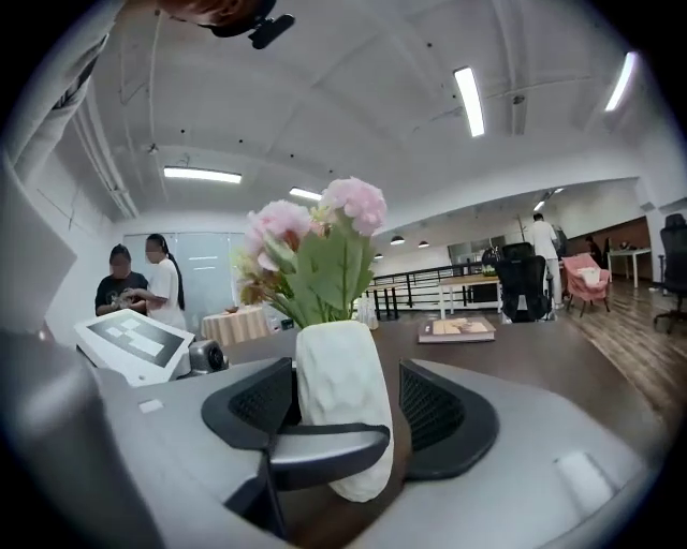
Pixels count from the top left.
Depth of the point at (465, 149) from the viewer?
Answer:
228.0 cm
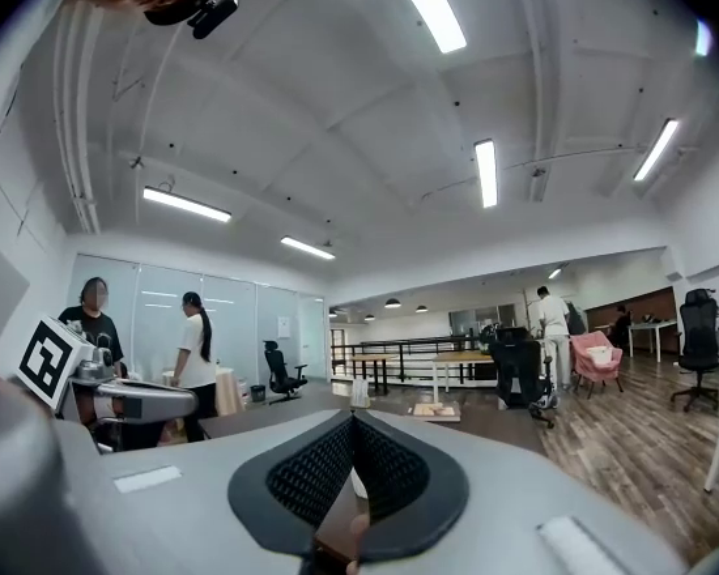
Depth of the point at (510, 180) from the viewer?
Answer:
269.2 cm
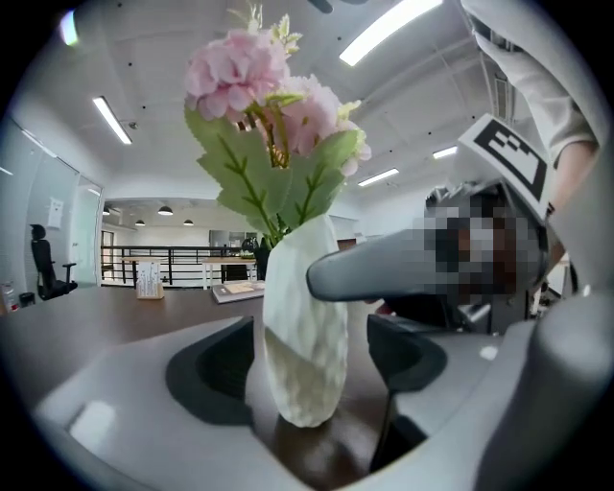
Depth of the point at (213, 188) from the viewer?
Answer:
286.5 cm
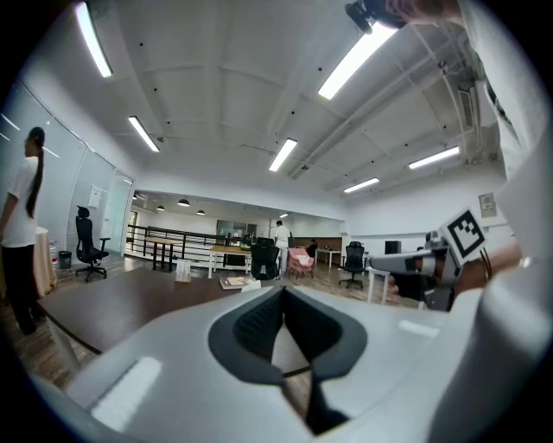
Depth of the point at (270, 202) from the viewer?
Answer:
408.2 cm
